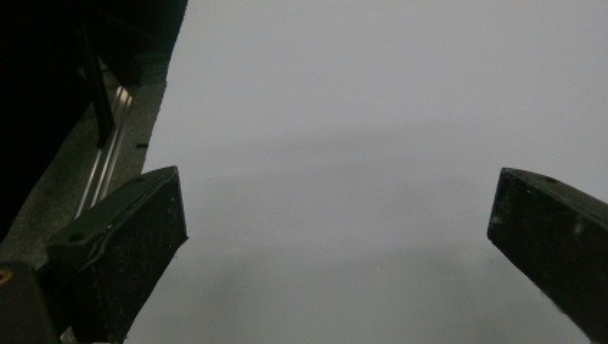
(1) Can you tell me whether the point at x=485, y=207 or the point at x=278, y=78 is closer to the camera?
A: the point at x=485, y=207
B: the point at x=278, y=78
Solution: A
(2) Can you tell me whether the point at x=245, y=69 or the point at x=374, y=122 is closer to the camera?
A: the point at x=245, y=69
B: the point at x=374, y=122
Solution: B
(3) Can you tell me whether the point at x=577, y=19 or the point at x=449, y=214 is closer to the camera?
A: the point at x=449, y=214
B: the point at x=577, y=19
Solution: A
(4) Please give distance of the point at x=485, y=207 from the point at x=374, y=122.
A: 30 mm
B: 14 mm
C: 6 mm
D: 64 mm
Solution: D
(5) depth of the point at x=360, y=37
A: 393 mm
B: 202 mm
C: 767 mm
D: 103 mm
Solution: B
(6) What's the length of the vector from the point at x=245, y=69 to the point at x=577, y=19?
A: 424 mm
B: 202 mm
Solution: B
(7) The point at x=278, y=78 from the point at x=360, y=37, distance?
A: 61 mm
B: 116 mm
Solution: A
